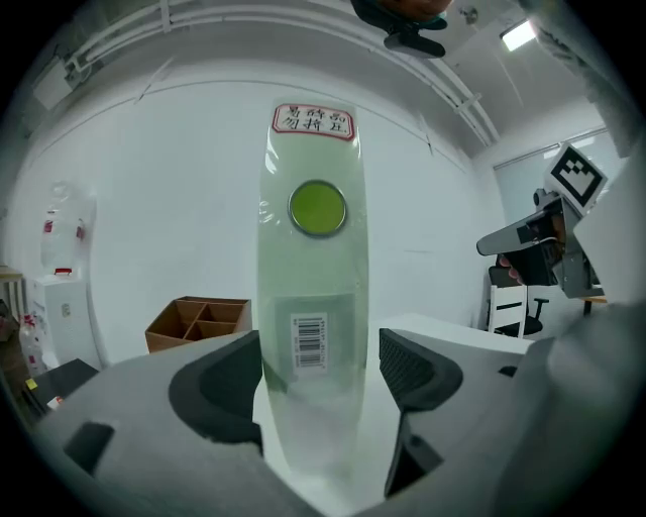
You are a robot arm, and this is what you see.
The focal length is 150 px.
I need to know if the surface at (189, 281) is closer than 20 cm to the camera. no
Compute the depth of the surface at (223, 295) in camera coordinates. The surface at (223, 295) lies at roughly 54.5 cm from the camera.
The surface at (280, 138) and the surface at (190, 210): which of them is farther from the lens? In terms of distance to the camera, between the surface at (280, 138) and the surface at (190, 210) the larger belongs to the surface at (190, 210).
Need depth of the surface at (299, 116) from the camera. The photo places the surface at (299, 116) at a depth of 6.9 cm.
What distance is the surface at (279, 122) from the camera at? Seen from the camera, the surface at (279, 122) lies at a depth of 6.7 cm.
